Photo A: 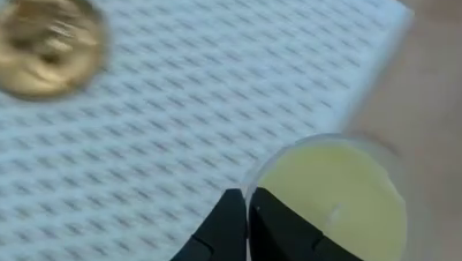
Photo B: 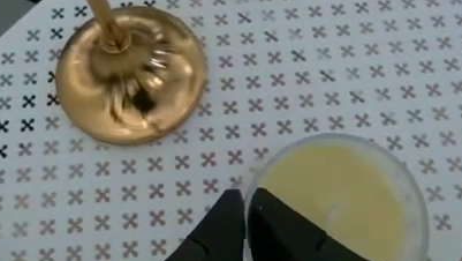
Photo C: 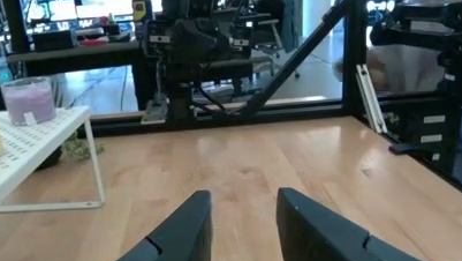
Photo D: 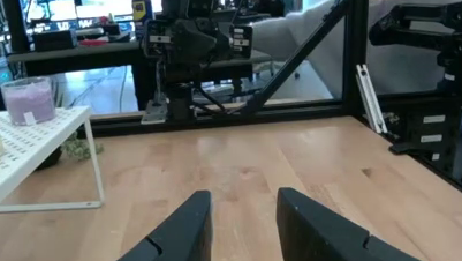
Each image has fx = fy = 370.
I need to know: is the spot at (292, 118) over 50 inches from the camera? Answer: no
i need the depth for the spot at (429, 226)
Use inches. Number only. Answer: 16.6
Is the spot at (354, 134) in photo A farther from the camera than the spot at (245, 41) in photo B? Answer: yes
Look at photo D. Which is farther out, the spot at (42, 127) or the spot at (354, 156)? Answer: spot at (354, 156)
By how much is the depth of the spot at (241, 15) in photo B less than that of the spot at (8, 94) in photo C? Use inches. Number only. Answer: 8.2
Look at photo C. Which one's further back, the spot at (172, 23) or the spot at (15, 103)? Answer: spot at (172, 23)
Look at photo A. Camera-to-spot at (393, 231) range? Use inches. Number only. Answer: 5.2
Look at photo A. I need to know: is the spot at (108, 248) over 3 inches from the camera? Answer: yes
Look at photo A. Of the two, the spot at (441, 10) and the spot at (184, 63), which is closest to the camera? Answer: spot at (184, 63)
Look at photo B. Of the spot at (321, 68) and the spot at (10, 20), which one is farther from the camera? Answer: spot at (10, 20)
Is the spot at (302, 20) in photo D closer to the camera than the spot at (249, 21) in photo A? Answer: no
